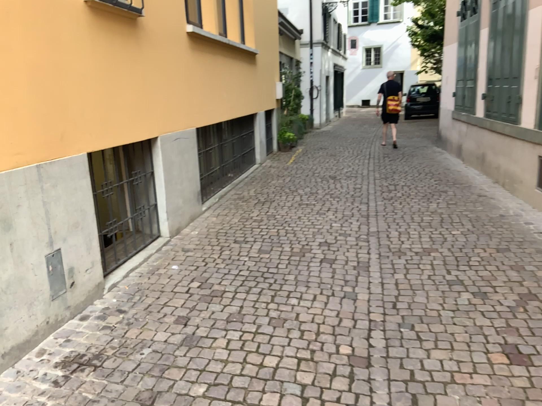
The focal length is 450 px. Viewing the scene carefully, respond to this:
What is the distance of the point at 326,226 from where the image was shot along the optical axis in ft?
16.0

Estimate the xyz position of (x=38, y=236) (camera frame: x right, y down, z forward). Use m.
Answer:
(-1.33, 0.20, 2.65)

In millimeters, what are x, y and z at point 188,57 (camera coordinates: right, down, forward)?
(-841, -1578, 4898)

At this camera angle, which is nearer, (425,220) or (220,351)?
(220,351)

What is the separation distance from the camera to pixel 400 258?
12.9ft

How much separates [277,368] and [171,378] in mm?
559

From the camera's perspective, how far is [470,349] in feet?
8.41

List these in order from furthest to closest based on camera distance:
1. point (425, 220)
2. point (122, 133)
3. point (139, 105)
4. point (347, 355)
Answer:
point (425, 220) → point (139, 105) → point (122, 133) → point (347, 355)

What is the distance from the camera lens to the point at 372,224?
192 inches

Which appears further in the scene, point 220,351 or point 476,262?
point 476,262

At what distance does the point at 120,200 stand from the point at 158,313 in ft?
3.75

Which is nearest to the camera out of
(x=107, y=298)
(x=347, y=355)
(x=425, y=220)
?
(x=347, y=355)

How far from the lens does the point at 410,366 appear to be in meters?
2.45

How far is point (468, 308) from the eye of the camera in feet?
9.84

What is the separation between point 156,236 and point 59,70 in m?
2.02

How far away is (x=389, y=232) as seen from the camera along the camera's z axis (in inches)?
181

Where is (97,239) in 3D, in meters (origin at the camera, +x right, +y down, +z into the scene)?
(-1.22, 0.26, 3.27)

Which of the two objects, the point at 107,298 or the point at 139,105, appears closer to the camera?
the point at 107,298

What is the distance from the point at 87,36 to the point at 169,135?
150 centimetres

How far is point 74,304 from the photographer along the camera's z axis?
2982 mm

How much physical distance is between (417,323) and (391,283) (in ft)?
1.99

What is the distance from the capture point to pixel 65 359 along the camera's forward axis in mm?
2527

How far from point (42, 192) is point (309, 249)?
7.69ft
